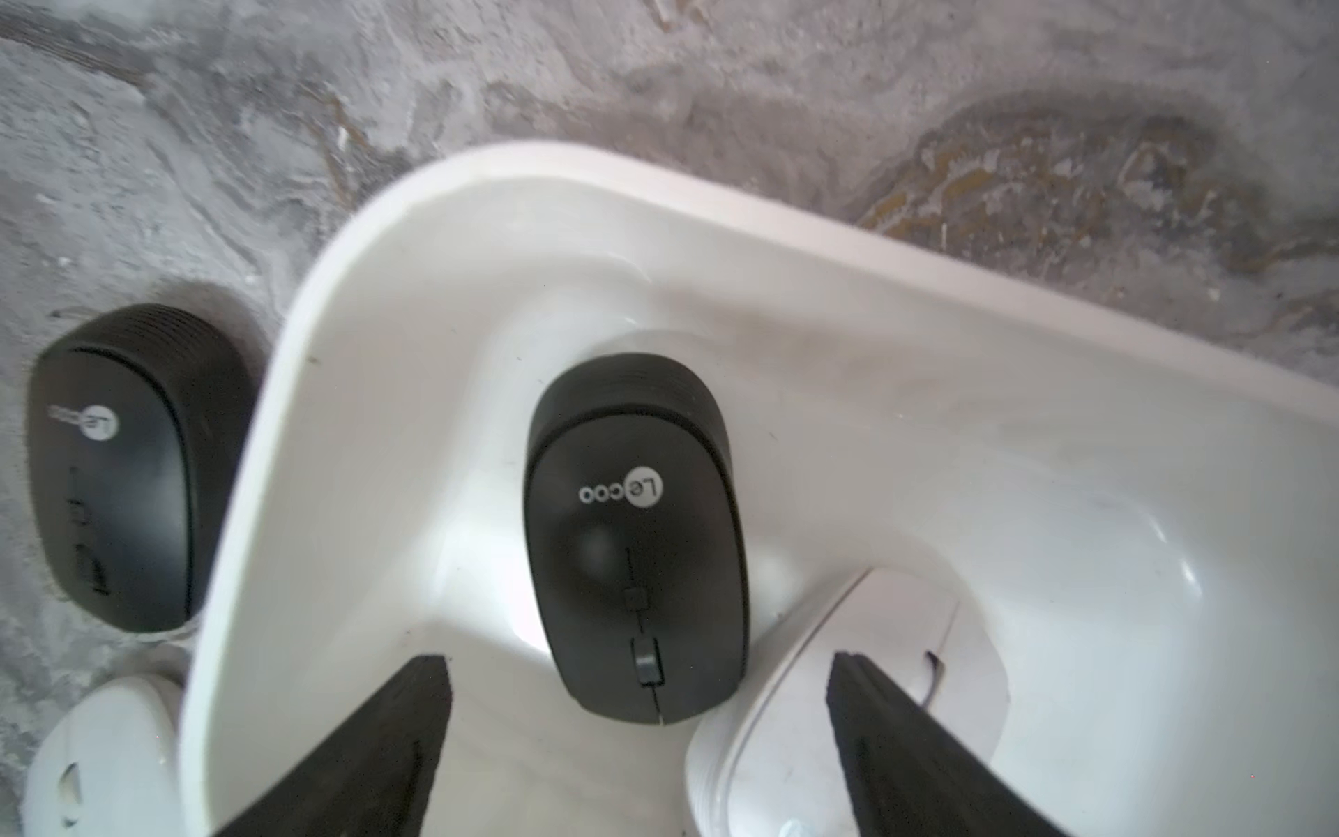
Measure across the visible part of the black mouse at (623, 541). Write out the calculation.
Physical size ≈ 5.3 cm
Edge pixels: (529, 556), (739, 524)
Size in the image = √((739 − 529)² + (556 − 524)²) = 212 px
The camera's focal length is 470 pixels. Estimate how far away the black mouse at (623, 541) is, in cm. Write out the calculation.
Depth = focal length × physical size ÷ size in the image = 470 × 5.3 ÷ 212 = 11.8 cm
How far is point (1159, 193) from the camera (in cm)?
13.3
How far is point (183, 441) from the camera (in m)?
0.135
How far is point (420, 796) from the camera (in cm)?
8.3
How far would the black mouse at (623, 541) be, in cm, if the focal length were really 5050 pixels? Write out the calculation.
Depth = focal length × physical size ÷ size in the image = 5050 × 5.3 ÷ 212 = 126.2 cm
